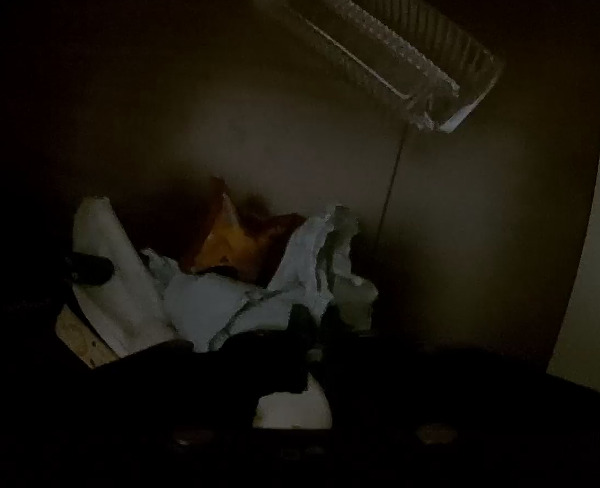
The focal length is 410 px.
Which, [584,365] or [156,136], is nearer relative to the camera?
[584,365]

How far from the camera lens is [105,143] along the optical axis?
235 millimetres

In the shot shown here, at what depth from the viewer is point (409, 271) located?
0.678ft

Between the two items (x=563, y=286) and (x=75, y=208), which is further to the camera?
(x=75, y=208)

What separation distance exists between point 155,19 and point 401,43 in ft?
0.523

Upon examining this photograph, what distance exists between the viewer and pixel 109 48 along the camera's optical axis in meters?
0.235

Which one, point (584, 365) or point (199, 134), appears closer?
point (584, 365)

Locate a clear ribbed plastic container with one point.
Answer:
(368, 36)

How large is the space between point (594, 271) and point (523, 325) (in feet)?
0.161

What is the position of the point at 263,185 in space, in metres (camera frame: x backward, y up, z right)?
(-0.219, 0.031, -0.020)

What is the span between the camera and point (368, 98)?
20.8cm

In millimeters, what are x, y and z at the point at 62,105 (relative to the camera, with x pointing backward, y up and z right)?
(-243, 95, -171)

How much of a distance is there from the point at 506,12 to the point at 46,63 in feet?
1.062

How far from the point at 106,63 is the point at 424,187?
0.219 metres

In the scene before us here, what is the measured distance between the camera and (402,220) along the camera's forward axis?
0.206 m

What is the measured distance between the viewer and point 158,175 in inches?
9.05

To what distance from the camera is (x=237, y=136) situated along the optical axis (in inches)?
8.64

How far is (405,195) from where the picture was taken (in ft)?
0.673
